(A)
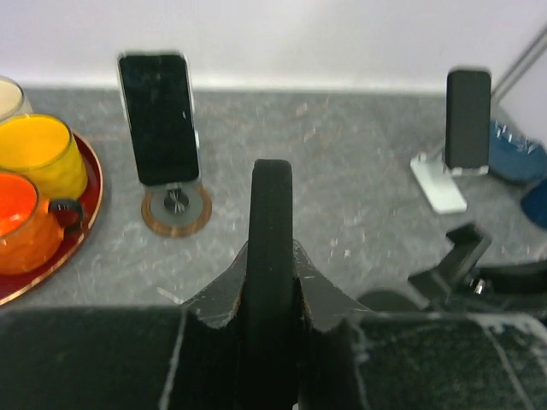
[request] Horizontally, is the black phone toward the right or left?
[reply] left
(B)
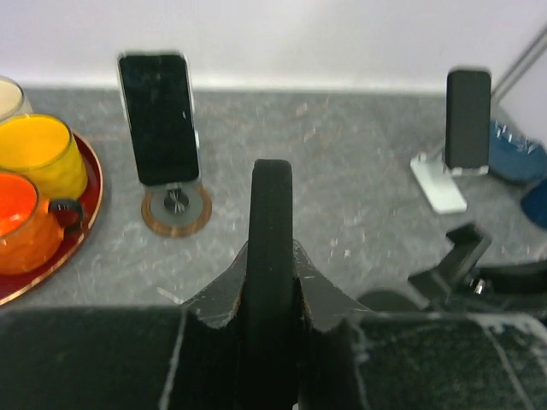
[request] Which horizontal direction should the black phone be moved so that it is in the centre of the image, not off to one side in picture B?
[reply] right
